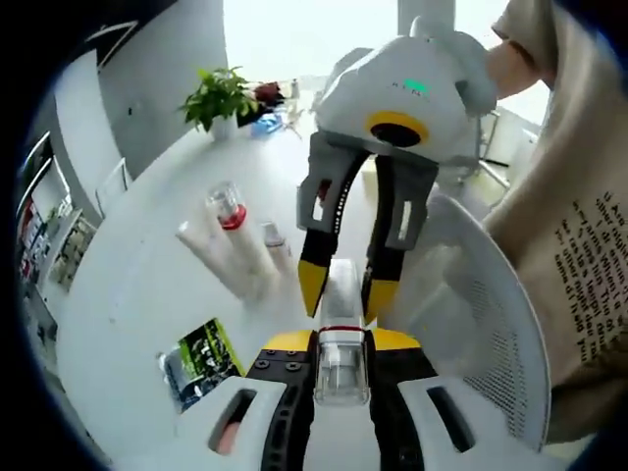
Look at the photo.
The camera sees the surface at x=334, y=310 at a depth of 13 cm.
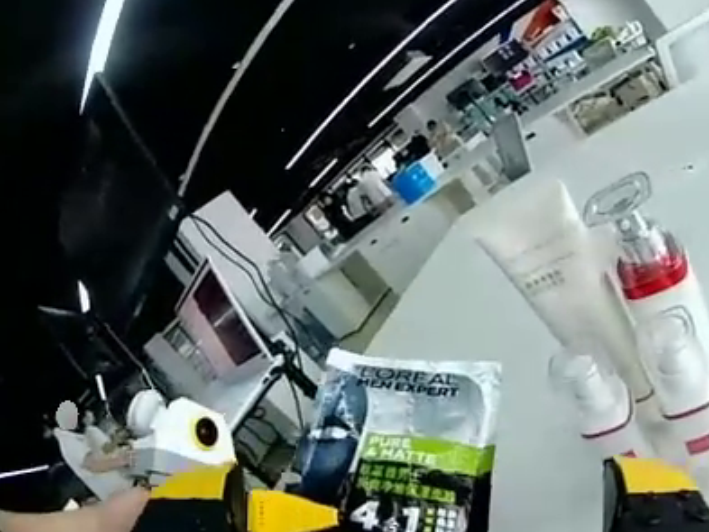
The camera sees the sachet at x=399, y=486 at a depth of 15 cm.
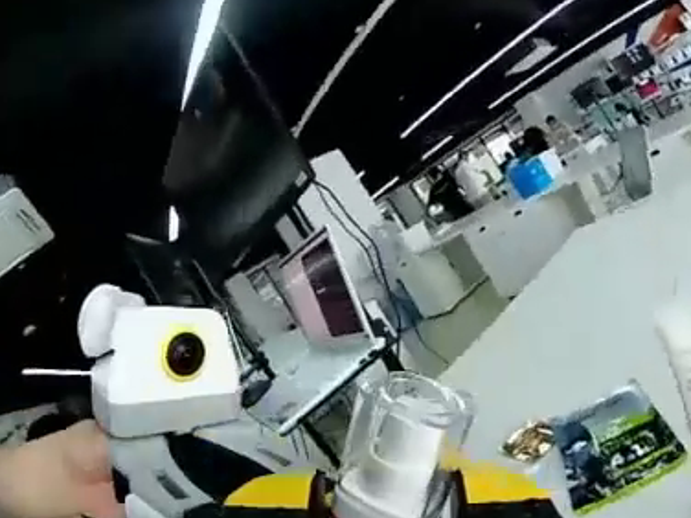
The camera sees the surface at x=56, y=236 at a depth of 279 cm.
